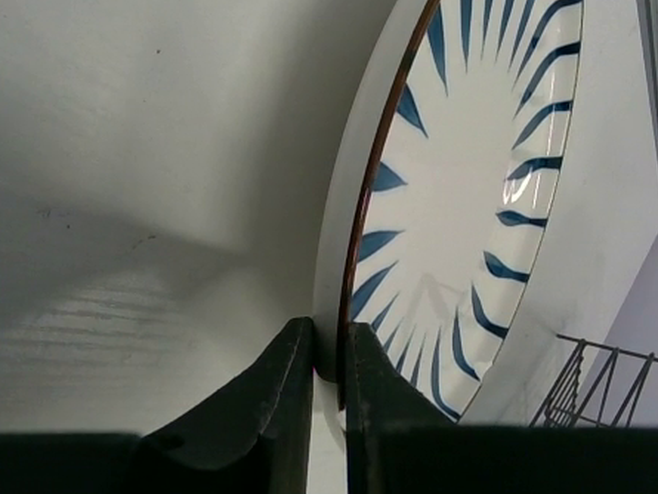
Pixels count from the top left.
Which is closer: the point at (303, 184), the point at (172, 176)?
Answer:
The point at (172, 176) is the nearer one.
dist the point at (303, 184) to the point at (516, 56)? Give it in centimeters.
Answer:
11.4 cm
Let me check the distance from the point at (172, 176) to the point at (158, 300). Give it in centimeters.
Answer:
Around 3.1 cm, point to point.
Is the point at (516, 56) out past 40 cm from the camera?
Answer:
no
which is nearer, the point at (218, 141) or the point at (428, 323)
Answer:
The point at (218, 141) is closer.
